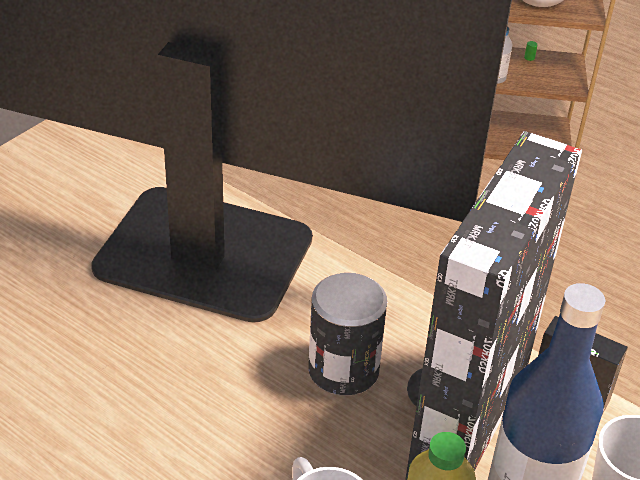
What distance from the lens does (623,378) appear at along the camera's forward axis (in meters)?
2.322

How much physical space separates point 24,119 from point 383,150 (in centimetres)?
55.9

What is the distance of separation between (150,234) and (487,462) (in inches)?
18.57

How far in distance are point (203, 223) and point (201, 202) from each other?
2.9 cm

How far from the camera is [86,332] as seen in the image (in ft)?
3.860

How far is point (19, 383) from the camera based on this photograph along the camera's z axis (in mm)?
1121

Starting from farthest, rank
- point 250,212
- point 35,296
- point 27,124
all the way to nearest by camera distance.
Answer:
point 27,124, point 250,212, point 35,296

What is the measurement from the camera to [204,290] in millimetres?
1217

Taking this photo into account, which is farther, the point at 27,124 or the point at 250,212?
the point at 27,124

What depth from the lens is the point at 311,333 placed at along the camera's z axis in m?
1.100

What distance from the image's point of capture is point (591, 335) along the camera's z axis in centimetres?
82.5

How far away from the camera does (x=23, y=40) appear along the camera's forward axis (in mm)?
1154

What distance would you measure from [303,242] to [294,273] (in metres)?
0.049

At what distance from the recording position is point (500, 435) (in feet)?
3.027

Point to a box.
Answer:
(492, 295)

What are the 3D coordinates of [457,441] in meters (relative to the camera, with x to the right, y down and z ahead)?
(0.115, 0.168, 0.922)

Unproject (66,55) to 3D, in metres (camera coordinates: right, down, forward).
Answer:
(-0.263, -0.192, 1.147)

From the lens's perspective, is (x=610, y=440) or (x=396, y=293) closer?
(x=610, y=440)

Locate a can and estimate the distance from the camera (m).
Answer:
(346, 333), 1.060 m
